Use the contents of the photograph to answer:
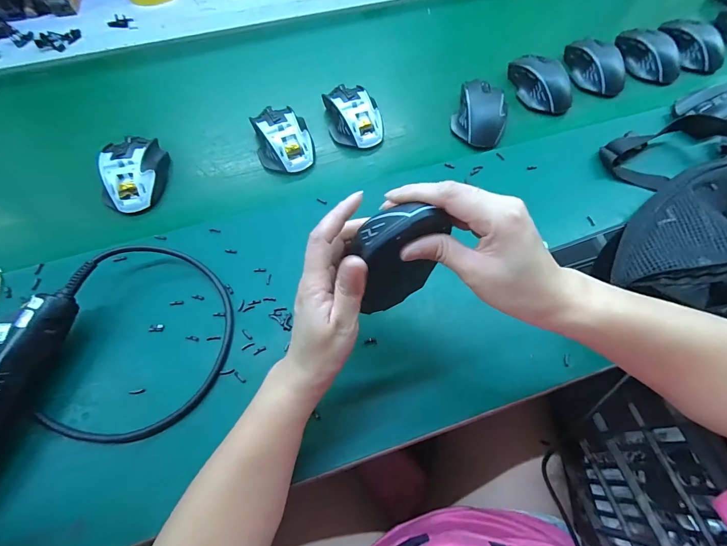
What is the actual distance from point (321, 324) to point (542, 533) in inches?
14.91

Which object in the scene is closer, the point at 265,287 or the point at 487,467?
the point at 265,287

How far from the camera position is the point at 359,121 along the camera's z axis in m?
0.484

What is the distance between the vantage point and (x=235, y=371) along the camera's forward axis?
349 millimetres

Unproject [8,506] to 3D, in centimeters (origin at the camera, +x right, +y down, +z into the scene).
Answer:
(-30.6, 20.1, 30.3)

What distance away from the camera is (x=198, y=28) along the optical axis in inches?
23.85

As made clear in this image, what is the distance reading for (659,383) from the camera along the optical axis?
253mm

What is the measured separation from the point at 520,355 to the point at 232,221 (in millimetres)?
357

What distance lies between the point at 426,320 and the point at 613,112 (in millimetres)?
468

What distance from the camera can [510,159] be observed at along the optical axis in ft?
1.553

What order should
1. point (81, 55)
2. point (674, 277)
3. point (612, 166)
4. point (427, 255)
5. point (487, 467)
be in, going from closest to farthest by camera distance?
point (427, 255)
point (674, 277)
point (612, 166)
point (487, 467)
point (81, 55)

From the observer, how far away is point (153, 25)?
2.036ft

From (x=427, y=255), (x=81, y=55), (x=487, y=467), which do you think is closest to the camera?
(x=427, y=255)

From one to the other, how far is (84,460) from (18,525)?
0.200 ft

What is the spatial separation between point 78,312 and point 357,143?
37.4cm

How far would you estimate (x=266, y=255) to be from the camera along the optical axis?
408 mm

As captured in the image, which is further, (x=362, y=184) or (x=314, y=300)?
(x=362, y=184)

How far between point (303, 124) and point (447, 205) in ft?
1.082

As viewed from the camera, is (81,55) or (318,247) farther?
(81,55)

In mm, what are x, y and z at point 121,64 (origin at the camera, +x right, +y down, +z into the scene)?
(-393, -338, 583)

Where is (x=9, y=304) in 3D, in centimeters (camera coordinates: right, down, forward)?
(-37.9, 3.3, 38.0)

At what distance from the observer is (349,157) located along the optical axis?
49.3 centimetres

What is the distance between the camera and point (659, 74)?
550 mm
